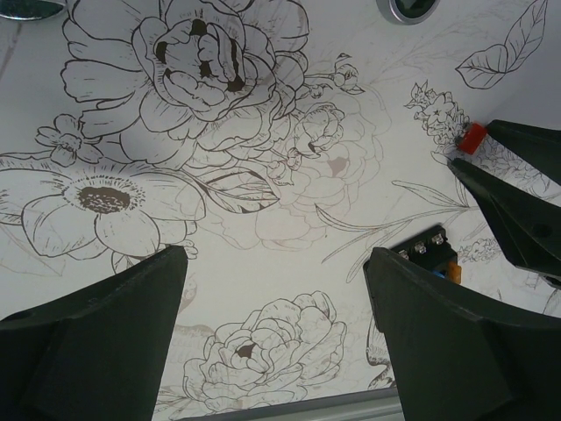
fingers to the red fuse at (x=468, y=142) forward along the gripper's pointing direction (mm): 100
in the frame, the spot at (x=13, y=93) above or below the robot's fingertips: above
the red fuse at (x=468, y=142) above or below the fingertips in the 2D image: above
